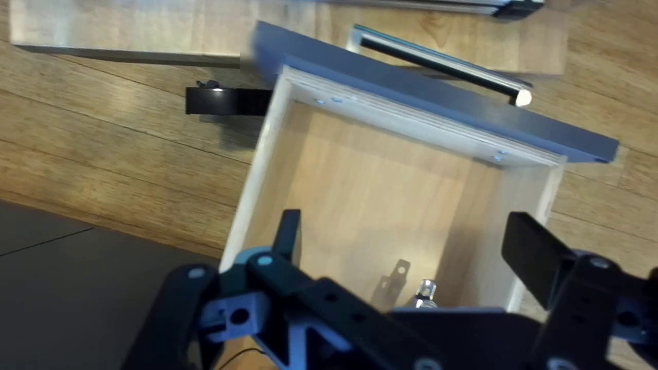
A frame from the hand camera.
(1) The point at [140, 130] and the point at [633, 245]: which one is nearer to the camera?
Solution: the point at [140, 130]
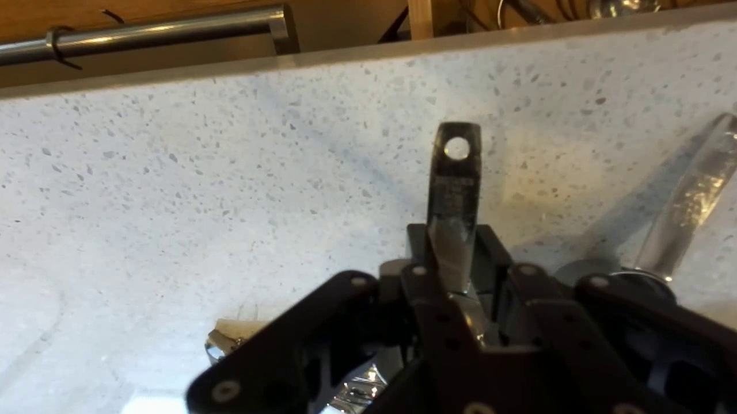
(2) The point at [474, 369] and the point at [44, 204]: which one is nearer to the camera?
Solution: the point at [474, 369]
